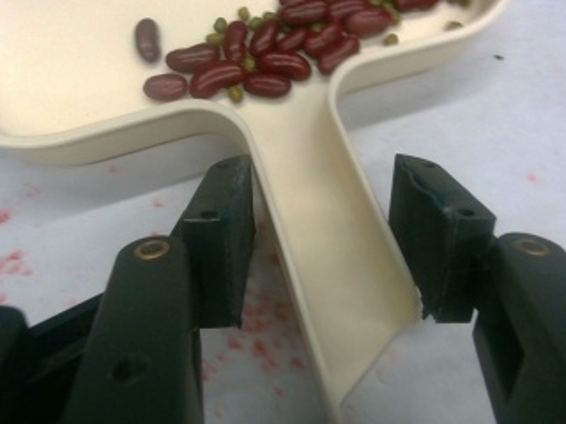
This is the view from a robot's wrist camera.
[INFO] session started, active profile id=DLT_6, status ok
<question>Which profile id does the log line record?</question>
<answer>The log line records the profile id DLT_6.</answer>
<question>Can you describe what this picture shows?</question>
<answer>Two dark gripper fingers are on either side of the narrow channel of a cream-coloured tray holding dark red beans and small green ones, above a whitish surface with red marks.</answer>
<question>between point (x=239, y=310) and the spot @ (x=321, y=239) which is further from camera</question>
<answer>The spot @ (x=321, y=239).</answer>
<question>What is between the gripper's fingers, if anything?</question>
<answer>A cream-coloured channel-shaped spout or handle</answer>
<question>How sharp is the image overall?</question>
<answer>The image is a little soft and grainy, but the main objects are easy to make out.</answer>
